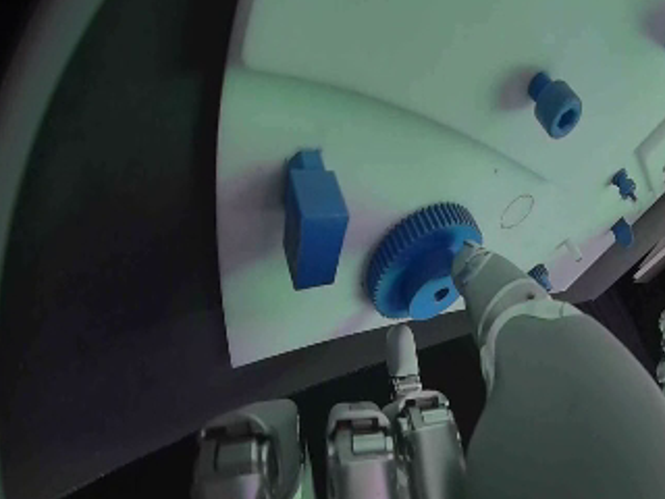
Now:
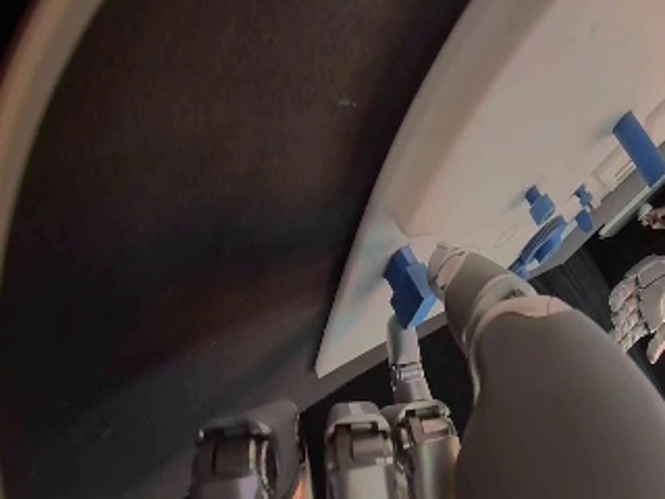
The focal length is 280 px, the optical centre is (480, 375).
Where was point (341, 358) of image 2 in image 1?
[281, 326]
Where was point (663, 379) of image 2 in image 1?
out of view
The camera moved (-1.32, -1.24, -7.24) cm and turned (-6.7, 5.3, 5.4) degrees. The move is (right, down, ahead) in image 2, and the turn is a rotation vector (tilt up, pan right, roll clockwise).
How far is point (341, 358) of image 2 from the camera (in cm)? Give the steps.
Match in image 1: (281, 326)
Lens distortion: too large to triangulate
Estimated depth: about 17.3 cm
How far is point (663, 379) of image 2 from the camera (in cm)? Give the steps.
Match in image 1: out of view, so can't triangulate
Estimated depth: about 272.3 cm
